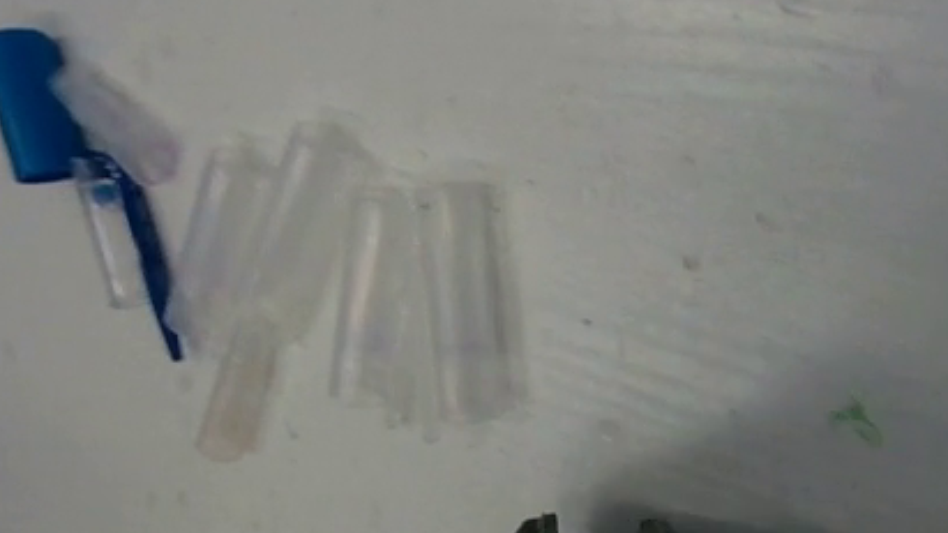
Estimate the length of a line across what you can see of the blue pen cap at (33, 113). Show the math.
Actual size ≈ 3.2 cm
Endpoints: (13, 28), (50, 180)
Apparent size = √((50 - 13)² + (180 - 28)²) = 156 px
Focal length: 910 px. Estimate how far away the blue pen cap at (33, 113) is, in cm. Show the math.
Distance = focal length × actual size / apparent size = 910 × 3.2 / 156 = 18.7 cm
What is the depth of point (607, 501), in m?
0.157
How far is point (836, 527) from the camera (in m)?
0.138
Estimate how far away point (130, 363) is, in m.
0.214
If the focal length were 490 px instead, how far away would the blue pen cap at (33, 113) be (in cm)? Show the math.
Distance = focal length × actual size / apparent size = 490 × 3.2 / 156 = 10.1 cm
